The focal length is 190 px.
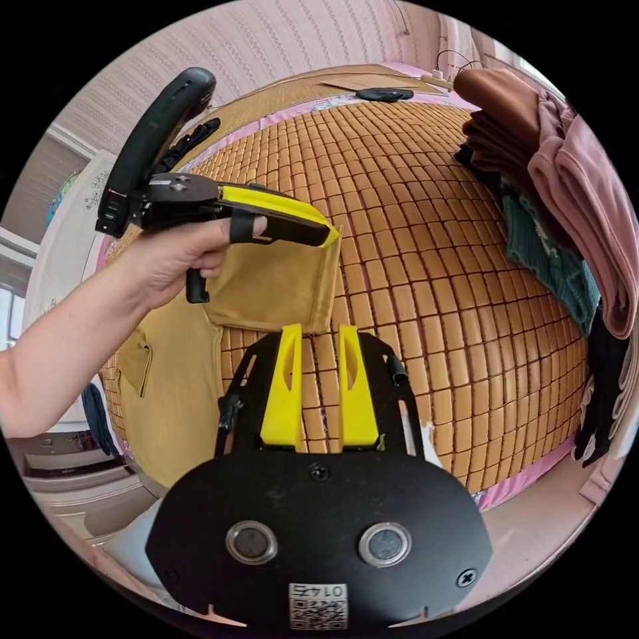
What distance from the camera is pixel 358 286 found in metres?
0.216

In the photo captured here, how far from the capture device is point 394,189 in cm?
21.9

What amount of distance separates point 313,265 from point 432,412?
0.226 m

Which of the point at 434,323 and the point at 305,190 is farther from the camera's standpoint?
the point at 305,190

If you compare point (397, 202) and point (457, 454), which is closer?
point (457, 454)

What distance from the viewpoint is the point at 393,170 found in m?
0.224

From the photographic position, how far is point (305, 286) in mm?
233

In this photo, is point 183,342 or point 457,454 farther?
point 183,342

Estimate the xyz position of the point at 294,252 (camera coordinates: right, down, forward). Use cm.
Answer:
(-3.2, -9.8, 24.3)

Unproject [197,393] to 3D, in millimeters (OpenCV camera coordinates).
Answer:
(-194, 110, 254)

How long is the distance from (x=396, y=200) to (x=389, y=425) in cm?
27.7

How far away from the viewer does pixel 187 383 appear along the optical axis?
26.3 centimetres

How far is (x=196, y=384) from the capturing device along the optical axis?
25.7cm

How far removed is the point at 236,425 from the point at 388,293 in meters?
0.197

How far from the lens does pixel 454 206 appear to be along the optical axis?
0.635ft

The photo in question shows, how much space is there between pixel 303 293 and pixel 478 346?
8.75 inches

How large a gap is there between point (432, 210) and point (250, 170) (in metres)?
0.358

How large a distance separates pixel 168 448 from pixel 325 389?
37.4 centimetres

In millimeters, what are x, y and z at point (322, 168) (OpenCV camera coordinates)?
(7, -270, 258)

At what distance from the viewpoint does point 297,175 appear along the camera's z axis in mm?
265

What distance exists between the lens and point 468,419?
0.159 m
